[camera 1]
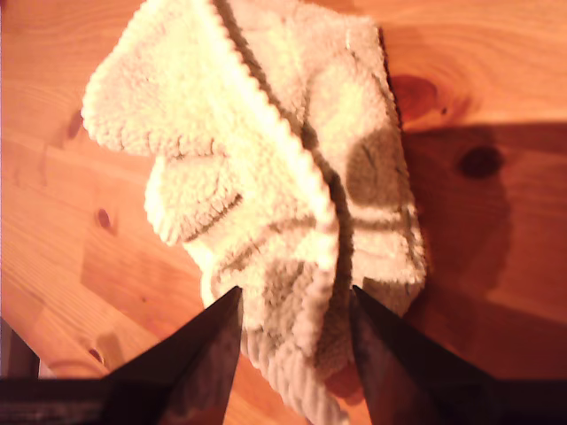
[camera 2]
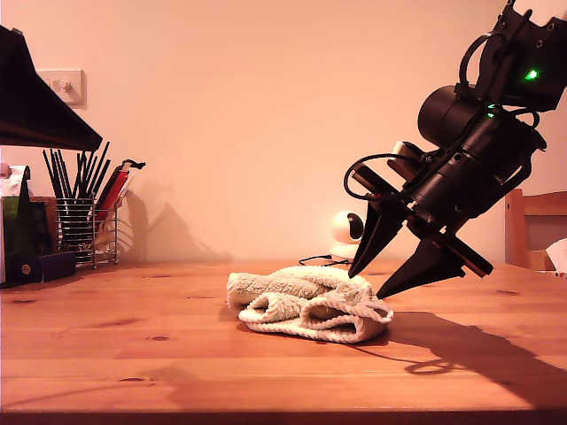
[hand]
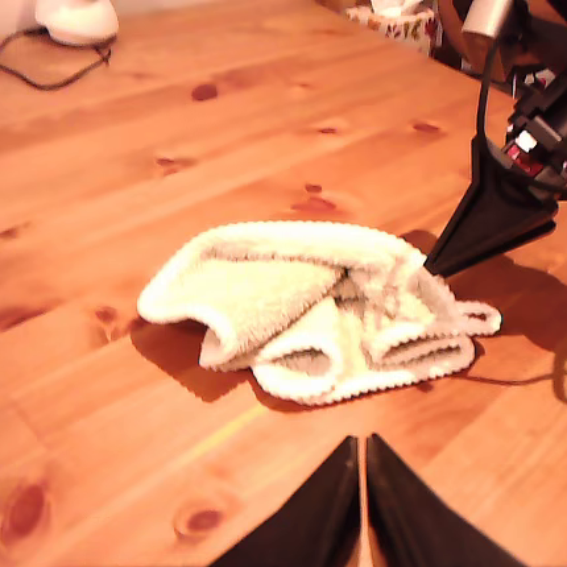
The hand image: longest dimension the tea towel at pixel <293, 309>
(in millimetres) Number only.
233
